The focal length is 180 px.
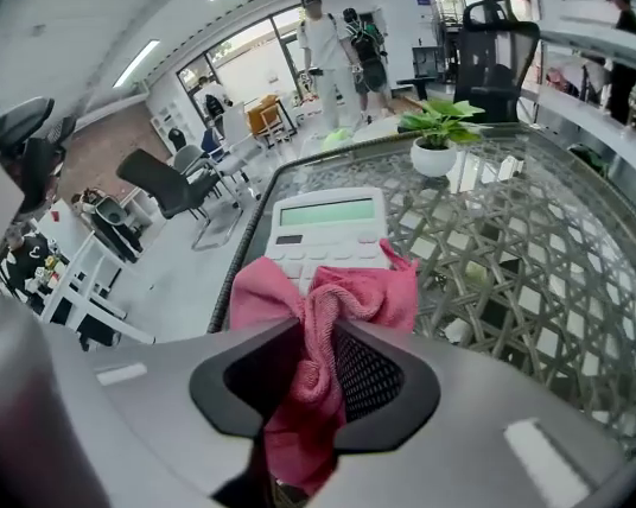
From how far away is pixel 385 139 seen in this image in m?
0.297

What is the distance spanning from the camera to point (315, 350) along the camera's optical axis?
0.339 feet

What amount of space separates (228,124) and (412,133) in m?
1.897

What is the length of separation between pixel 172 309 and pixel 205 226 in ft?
2.960

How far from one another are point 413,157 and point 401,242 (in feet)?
0.402

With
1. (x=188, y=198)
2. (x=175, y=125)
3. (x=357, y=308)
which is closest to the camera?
(x=357, y=308)

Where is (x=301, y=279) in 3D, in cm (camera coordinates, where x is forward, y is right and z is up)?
(15.5, -1.4, -2.2)

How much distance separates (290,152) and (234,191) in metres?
1.054

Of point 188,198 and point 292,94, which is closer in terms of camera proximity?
point 188,198

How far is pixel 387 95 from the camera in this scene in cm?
242.6

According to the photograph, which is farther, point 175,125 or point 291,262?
point 175,125

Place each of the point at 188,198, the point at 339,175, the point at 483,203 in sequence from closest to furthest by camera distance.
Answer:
1. the point at 483,203
2. the point at 339,175
3. the point at 188,198

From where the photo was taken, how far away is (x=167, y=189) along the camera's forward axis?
1.027m

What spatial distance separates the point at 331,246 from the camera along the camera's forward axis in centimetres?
15.8

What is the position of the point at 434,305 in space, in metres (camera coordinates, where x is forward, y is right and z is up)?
(0.135, 0.098, -0.046)

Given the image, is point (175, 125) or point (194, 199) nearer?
point (194, 199)

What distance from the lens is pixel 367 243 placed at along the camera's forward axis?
14.8cm

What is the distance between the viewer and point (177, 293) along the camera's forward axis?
4.148 ft

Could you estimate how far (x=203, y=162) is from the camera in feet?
3.741

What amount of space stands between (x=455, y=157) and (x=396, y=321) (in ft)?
0.687

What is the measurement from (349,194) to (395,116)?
215.1cm

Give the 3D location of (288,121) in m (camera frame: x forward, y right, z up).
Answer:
(2.720, -0.548, 2.424)

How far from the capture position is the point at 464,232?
0.158 m
